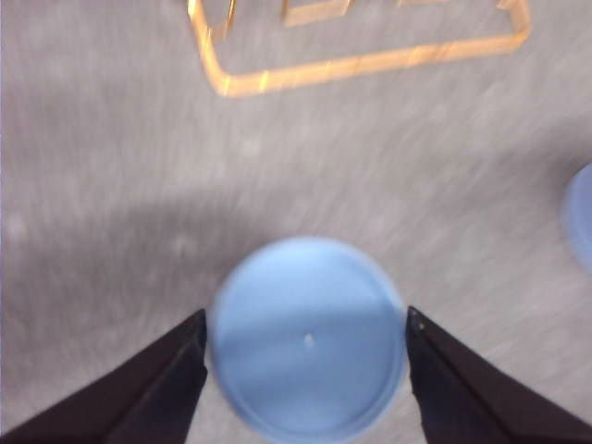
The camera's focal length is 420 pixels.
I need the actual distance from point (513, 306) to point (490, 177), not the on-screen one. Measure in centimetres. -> About 8.6 cm.
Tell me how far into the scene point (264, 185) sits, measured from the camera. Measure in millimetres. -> About 247 mm.
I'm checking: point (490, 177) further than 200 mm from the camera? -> Yes.
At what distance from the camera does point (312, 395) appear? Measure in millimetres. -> About 110 mm.
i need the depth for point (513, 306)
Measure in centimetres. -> About 27.0 cm.
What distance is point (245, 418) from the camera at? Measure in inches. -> About 4.2 in.
